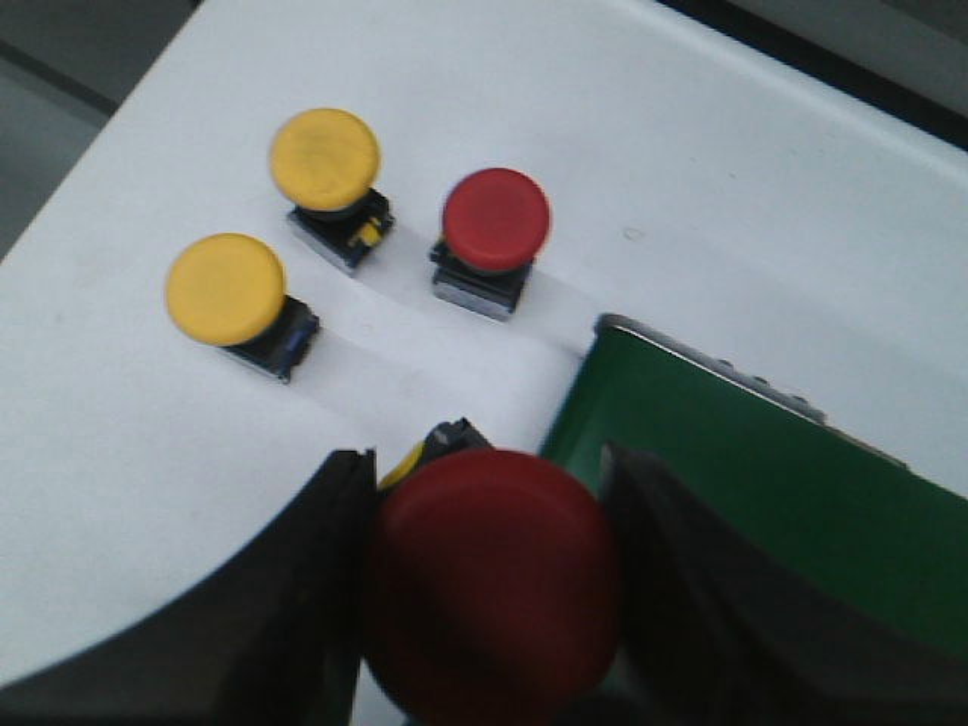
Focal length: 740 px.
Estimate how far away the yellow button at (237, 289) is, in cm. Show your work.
Physical size ≈ 3.7 cm
Opposite edges: (167, 289), (283, 289)
Size in pixels = 283 - 167 = 116 px
Distance = focal length × physical size / size in pixels = 740 × 3.7 / 116 = 23.6 cm
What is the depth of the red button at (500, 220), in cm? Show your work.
Physical size ≈ 3.7 cm
Opposite edges: (443, 220), (549, 220)
Size in pixels = 549 - 443 = 106 px
Distance = focal length × physical size / size in pixels = 740 × 3.7 / 106 = 25.8 cm
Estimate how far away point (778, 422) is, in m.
0.25
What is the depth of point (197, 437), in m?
0.30
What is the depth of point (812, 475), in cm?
24.5
